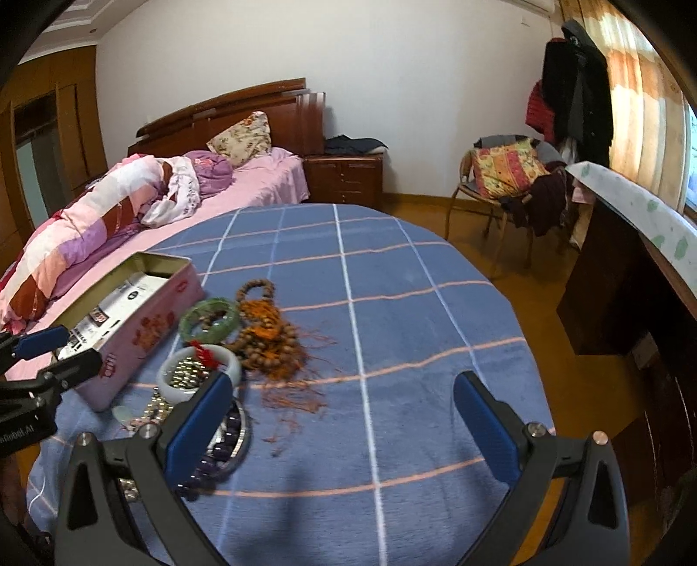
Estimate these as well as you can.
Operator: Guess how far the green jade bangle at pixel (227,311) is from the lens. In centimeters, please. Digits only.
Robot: 25.4
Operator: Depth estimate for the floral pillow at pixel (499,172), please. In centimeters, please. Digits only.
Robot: 108.3
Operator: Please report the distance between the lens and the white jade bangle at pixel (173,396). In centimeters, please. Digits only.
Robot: 15.3
